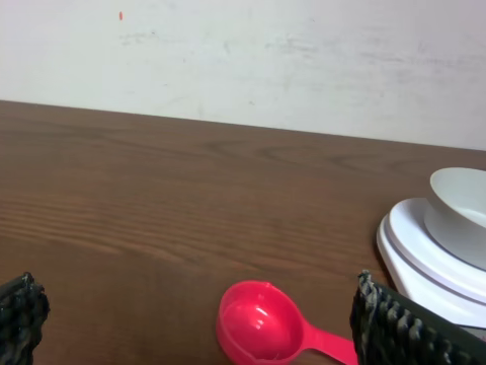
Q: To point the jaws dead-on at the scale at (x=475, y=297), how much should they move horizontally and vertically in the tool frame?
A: right 22 centimeters, then down 13 centimeters
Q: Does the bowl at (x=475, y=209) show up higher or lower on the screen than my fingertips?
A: higher
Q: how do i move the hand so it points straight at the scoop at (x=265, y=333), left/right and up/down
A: right 5 centimeters, then down 14 centimeters
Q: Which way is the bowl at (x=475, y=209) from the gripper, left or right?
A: right
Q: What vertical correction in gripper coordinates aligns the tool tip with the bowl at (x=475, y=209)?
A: down 9 centimeters
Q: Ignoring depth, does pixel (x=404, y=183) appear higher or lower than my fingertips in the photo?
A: higher
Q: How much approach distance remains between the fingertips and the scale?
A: about 13 centimeters
